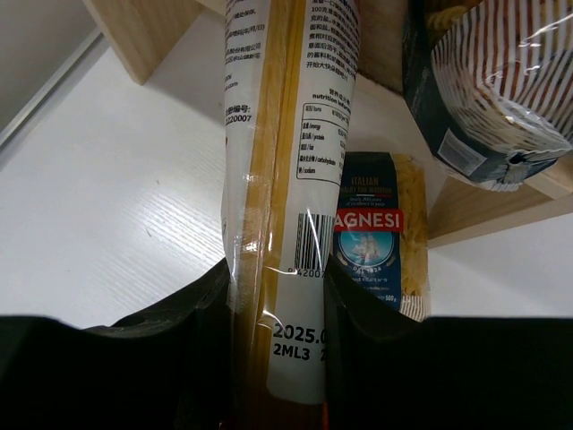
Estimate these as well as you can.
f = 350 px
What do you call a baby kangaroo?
A joey
Checking: how far is the point near (381, 236) from my camera right now? Reply in plain English.
It's 32.0 cm away.
Tell me the distance between the camera and the spot at pixel (414, 81). Reply in plain English.
It's roughly 17.2 cm from the lens.
Need depth of the spot at pixel (440, 141) from the camera. Reply in plain English.
Roughly 16.3 cm.
The spot at pixel (396, 213) and the spot at pixel (324, 335): which one is nearer to the camera? Reply in plain English.
the spot at pixel (324, 335)
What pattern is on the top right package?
It has stripes on its light-coloured wrapping.
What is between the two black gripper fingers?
A long pack of what looks like spaghetti
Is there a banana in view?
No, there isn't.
